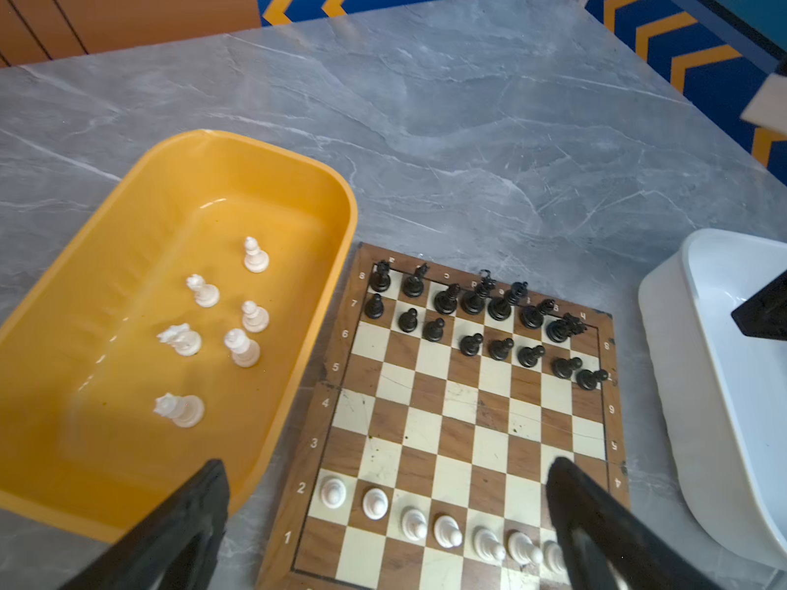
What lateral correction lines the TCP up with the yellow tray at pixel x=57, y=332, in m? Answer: Around 0.208 m to the left.
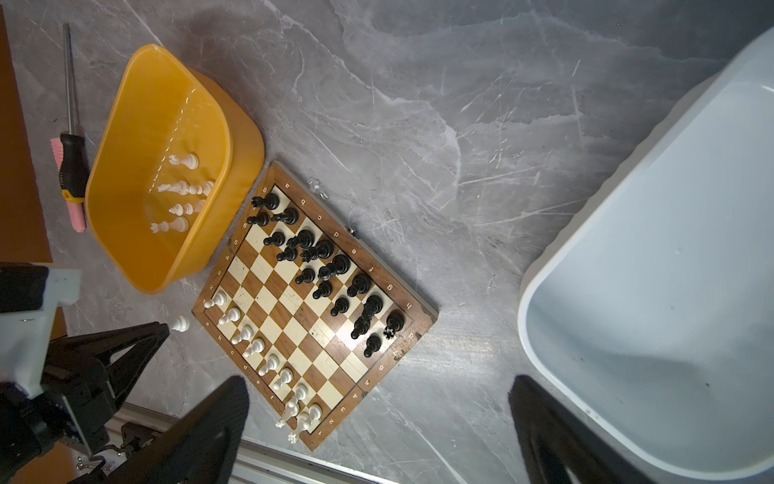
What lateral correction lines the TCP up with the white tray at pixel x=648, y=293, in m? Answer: Around 0.222 m to the right.
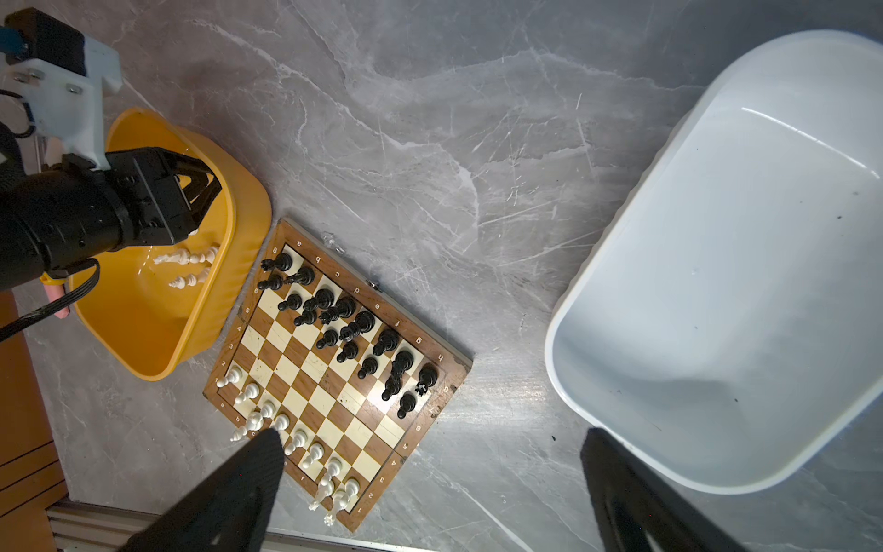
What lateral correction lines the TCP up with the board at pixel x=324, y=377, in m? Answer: Around 0.111 m to the left.
